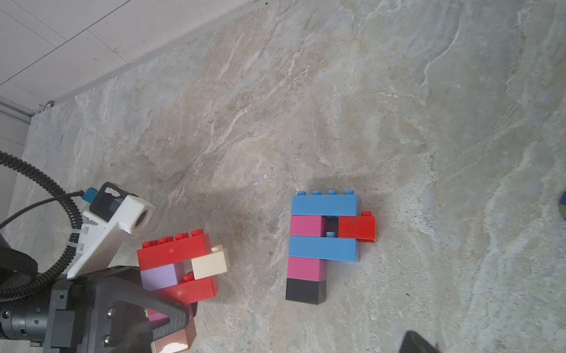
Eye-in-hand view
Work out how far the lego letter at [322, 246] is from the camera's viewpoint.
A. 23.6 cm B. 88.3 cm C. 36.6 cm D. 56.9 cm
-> A. 23.6 cm
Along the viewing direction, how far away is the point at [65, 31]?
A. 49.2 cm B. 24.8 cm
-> A. 49.2 cm
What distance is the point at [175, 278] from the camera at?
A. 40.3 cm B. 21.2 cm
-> B. 21.2 cm
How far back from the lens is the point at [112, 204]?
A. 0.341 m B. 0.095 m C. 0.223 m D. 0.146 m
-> C. 0.223 m
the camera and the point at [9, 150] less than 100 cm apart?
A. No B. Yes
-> B. Yes
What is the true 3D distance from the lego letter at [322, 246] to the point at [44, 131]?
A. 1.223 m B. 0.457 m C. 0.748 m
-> C. 0.748 m
